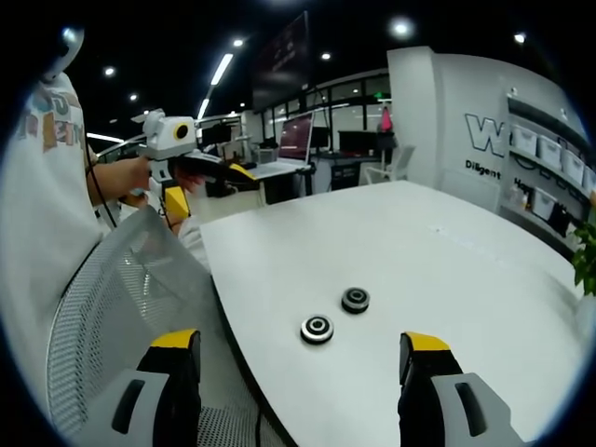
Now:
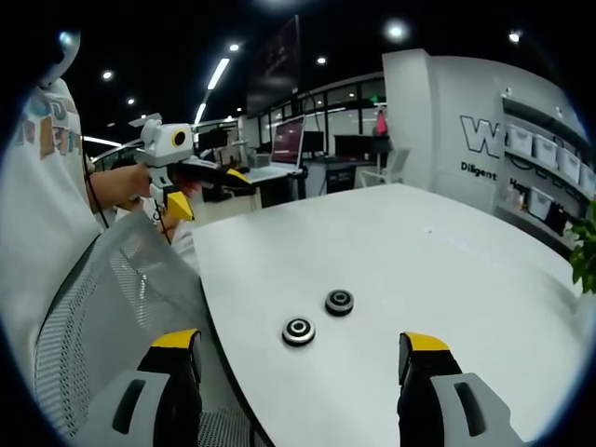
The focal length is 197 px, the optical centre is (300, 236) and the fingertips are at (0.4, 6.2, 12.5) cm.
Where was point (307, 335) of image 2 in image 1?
[326, 333]
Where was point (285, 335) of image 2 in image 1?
[304, 334]
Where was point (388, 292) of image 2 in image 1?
[401, 291]
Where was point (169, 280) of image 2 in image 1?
[177, 276]
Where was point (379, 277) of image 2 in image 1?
[391, 276]
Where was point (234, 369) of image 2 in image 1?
[251, 367]
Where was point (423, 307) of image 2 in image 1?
[433, 306]
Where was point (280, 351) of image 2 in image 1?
[300, 350]
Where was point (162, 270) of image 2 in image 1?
[169, 266]
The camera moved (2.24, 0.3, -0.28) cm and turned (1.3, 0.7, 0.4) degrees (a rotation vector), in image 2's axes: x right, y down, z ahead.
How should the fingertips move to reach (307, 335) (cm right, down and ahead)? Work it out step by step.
Match in image 1: (326, 333)
Lens distortion: too large to triangulate
Depth by eye ≈ 22.5 cm
Right of the camera ≈ 0.9 cm
Down from the camera ≈ 12.5 cm
Offset = (right, down, depth) - fingertips = (0.9, 12.5, 22.5) - (0.4, 6.2, 12.5) = (0.5, 6.3, 10.0) cm
Is that point where the fingertips would close? no
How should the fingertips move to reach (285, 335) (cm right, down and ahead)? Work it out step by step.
Match in image 1: (304, 334)
Lens distortion: too large to triangulate
Depth by eye ≈ 22.6 cm
Right of the camera ≈ -1.9 cm
Down from the camera ≈ 12.5 cm
Offset = (right, down, depth) - fingertips = (-1.9, 12.5, 22.6) - (0.4, 6.2, 12.5) = (-2.3, 6.3, 10.1) cm
Is that point where the fingertips would close? no
